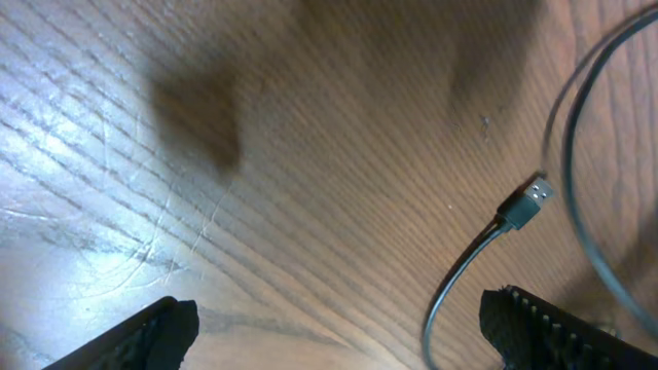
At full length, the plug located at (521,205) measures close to 33 mm.
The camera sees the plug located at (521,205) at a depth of 189 mm.
